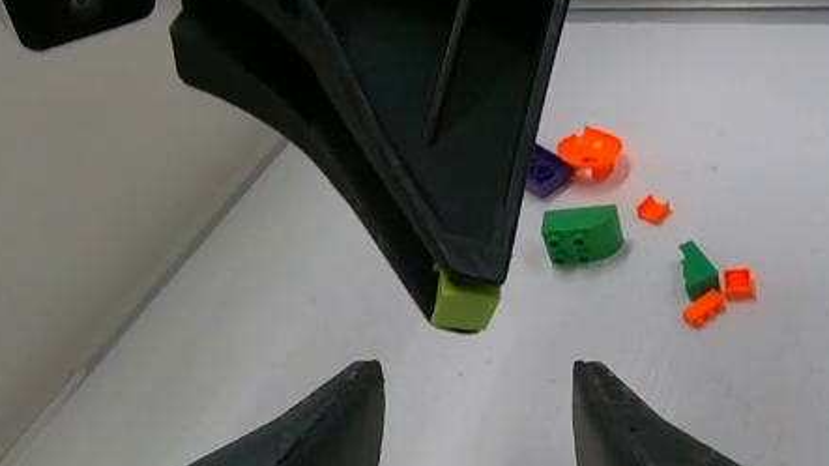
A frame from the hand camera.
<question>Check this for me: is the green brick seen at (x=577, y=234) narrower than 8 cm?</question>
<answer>Yes</answer>
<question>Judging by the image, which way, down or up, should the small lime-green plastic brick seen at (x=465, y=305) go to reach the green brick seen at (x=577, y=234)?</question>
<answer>Up</answer>
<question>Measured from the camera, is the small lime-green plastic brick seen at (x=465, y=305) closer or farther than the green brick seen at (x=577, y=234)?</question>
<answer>Closer</answer>
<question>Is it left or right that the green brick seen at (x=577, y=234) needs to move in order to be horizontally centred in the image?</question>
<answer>Left</answer>
